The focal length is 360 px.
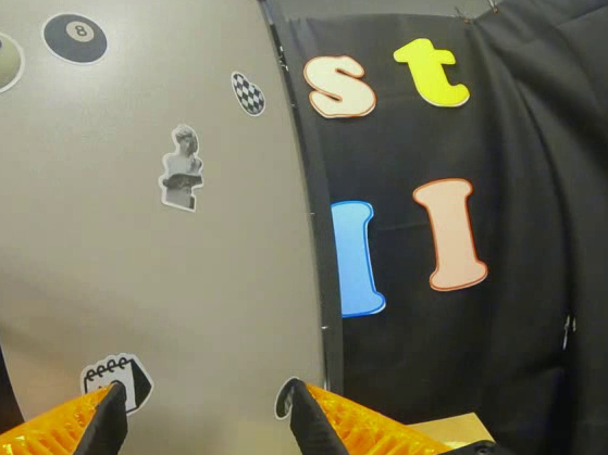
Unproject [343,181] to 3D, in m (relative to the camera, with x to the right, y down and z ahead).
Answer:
(0.101, -0.128, 0.864)

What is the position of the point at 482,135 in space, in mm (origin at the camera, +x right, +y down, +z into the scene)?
(523, -291, 870)

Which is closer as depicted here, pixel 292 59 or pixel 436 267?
pixel 292 59

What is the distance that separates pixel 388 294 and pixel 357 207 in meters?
0.248

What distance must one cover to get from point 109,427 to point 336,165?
32.87 inches

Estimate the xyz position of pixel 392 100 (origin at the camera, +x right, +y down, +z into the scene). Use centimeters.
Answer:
(26.8, -40.0, 91.1)

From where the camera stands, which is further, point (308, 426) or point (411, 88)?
point (411, 88)

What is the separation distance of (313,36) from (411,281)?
34.39 inches

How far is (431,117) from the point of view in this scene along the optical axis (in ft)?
2.933

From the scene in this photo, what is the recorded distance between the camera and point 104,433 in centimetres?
8.9

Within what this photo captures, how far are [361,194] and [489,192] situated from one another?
364mm

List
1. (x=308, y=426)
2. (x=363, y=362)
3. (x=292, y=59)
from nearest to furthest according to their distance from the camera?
(x=308, y=426), (x=292, y=59), (x=363, y=362)

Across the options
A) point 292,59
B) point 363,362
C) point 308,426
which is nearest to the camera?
point 308,426

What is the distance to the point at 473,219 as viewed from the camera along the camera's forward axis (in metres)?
0.837

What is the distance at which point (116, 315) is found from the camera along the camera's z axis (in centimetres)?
14.9

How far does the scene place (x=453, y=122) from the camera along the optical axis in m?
0.886

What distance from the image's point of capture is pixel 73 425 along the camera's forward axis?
8.1 cm

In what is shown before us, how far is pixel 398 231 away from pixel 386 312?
0.720 ft

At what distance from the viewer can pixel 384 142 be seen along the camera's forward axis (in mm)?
884

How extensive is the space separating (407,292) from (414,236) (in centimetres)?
15.4

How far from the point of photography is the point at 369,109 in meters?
0.907

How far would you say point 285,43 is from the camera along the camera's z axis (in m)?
0.374
